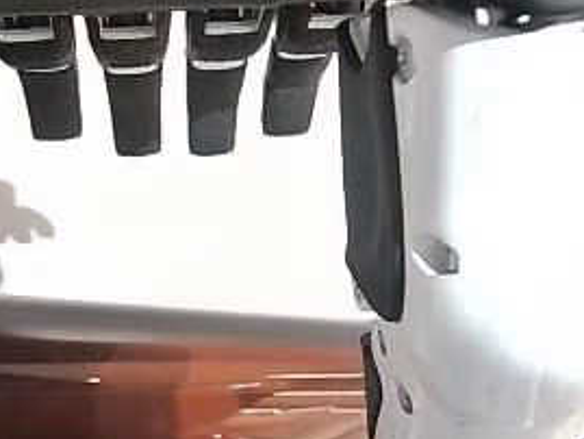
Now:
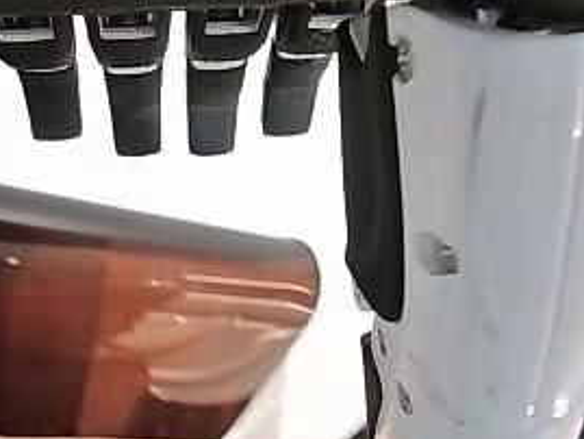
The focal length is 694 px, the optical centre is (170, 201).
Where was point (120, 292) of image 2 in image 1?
[209, 393]
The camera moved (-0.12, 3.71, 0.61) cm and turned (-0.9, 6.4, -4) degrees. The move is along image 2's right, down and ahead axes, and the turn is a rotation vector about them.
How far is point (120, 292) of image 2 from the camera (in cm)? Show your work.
Same point in image 1: (209, 393)
Lens distortion: small
Corrected for the turn = (209, 393) rotated by (0.9, -6.4, 4) degrees = (118, 381)
Shift in y = 381 - 292 = 89 px
Pixels from centre = 381 - 201 = 180 px
Depth = (focal length × move down - pixels from centre × move ahead) / shift = (694 × 3.71 - 180 × 0.61) / 89 = (2574.74 - 109.8) / 89 = 2464.94 / 89 = 27.7 cm
